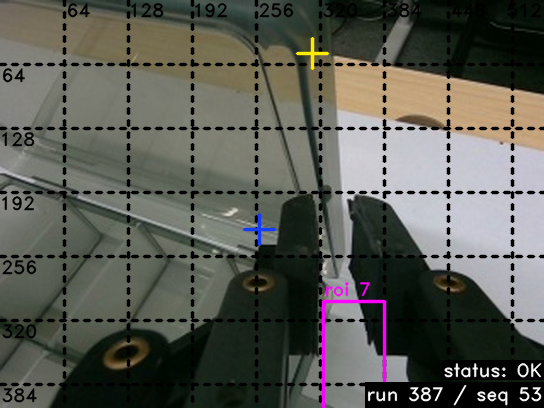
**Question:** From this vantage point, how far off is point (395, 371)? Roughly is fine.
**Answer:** About 17 cm.

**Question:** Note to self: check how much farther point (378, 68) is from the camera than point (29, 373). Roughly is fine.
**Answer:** About 19 cm.

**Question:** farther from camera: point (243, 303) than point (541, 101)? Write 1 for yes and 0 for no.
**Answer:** 0

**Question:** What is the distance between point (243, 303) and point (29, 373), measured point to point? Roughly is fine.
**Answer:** About 13 cm.

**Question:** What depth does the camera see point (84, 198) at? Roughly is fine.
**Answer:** About 20 cm.

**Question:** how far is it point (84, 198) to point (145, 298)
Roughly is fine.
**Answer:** About 6 cm.

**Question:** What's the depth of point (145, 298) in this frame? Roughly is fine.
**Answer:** About 21 cm.

